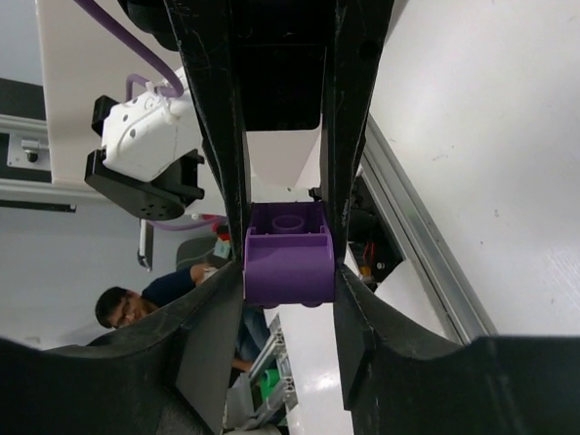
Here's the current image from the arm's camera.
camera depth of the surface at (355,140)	0.14m
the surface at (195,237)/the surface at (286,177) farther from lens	the surface at (195,237)
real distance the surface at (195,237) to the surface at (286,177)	2.32m
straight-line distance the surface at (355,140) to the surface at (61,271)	3.18m
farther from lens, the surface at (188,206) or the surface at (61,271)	the surface at (61,271)
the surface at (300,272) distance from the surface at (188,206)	0.35m
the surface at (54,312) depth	2.72m
